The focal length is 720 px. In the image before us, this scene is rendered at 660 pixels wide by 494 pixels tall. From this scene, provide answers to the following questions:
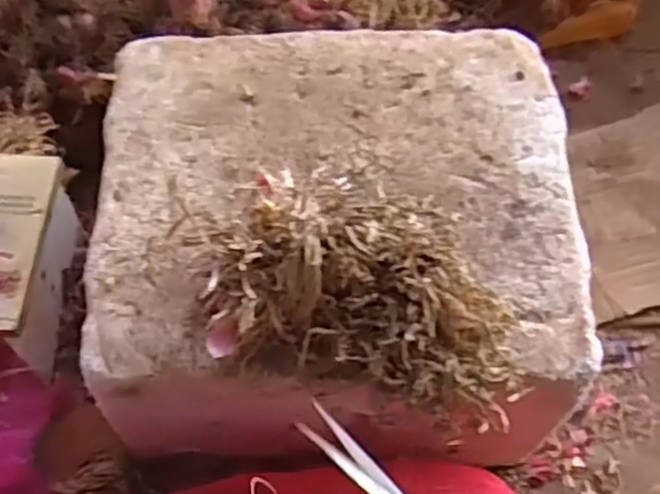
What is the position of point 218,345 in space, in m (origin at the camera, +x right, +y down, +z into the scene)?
(-0.085, 0.076, 0.532)

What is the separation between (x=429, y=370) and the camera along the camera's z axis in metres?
0.528

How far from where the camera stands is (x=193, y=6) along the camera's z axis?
0.915 meters

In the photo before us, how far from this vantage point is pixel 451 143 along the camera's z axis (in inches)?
27.88

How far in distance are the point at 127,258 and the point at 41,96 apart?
1.459 feet

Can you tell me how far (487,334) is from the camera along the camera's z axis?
0.511m

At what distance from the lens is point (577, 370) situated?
60.6 cm

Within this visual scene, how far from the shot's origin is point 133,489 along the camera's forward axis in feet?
2.579

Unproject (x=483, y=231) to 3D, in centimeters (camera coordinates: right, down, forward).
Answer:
(13.4, -0.9, 66.3)

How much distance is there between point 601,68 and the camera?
124.3cm

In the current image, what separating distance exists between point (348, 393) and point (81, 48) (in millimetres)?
654

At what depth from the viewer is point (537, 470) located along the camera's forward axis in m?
0.837

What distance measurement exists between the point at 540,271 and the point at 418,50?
0.896 feet

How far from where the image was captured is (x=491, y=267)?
2.117ft

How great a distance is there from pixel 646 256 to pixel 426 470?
53.1 cm

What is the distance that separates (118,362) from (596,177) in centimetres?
77.1

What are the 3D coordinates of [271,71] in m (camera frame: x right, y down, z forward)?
(-0.062, -0.172, 0.752)
